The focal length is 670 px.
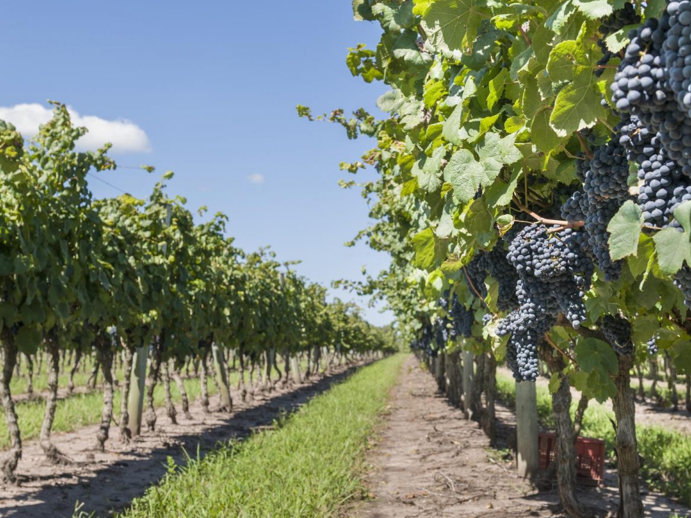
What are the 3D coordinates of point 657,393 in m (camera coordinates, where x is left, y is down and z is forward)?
(-9.19, 3.97, 19.37)

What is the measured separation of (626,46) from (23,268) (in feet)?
20.0

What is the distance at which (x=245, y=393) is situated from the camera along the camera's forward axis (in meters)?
20.0

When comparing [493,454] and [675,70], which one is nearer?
[675,70]

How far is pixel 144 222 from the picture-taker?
11230 millimetres

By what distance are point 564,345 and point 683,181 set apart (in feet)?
11.2

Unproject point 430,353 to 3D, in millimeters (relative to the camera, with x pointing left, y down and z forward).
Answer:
(-2380, 2633, 18585)

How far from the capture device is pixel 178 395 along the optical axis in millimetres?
22324

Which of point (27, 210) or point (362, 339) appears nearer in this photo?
point (27, 210)

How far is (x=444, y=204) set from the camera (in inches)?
131

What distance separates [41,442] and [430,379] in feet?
86.6

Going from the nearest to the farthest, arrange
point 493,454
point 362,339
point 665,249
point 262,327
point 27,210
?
point 665,249 < point 27,210 < point 493,454 < point 262,327 < point 362,339

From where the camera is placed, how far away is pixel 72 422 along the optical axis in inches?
537

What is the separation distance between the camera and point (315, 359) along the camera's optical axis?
3837cm

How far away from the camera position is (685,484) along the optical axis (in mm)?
8354

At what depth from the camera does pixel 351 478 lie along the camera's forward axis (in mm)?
8325

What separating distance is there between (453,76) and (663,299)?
1.38 m

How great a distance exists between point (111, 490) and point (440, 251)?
21.4 feet

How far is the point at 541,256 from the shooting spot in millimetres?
2653

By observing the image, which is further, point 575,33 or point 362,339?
point 362,339

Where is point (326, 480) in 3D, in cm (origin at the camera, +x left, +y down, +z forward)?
(20, 243, 731)

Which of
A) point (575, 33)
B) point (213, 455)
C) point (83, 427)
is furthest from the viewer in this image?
point (83, 427)

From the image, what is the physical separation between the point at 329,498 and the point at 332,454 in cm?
194
